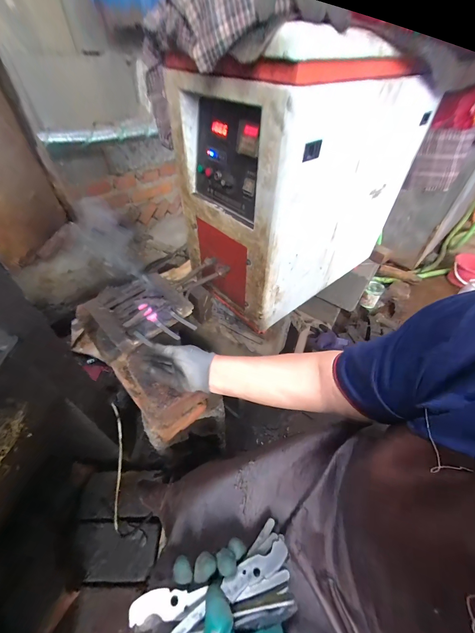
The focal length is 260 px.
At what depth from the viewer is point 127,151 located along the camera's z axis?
1.10m

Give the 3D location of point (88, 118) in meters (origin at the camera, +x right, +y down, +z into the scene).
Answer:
(-0.621, -0.826, 1.068)

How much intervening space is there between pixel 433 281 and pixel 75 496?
1.81 metres

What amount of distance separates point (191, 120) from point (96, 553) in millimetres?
1057

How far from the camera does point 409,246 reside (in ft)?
4.82

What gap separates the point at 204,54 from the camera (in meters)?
0.35

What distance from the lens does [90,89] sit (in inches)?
38.80

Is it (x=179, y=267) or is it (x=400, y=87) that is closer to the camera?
(x=400, y=87)

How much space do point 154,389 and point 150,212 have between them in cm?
112.5

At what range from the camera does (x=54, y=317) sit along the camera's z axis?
1.11 m

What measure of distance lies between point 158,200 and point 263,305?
1.05 metres

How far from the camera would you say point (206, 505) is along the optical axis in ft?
1.19

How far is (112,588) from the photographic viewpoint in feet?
2.01

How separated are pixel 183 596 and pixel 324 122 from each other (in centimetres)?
71.9

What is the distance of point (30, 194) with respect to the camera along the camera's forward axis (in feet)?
1.43

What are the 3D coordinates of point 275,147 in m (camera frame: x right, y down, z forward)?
(0.059, -0.261, 0.394)

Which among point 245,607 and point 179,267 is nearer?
point 245,607

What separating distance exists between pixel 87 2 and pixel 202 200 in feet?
2.73

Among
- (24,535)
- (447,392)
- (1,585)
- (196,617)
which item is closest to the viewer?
(447,392)

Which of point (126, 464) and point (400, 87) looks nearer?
point (400, 87)

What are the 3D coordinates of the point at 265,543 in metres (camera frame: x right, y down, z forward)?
(0.035, 0.285, 0.320)

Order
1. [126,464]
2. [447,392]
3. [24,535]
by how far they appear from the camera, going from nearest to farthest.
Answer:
[447,392] < [24,535] < [126,464]

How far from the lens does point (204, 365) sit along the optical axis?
0.44 metres
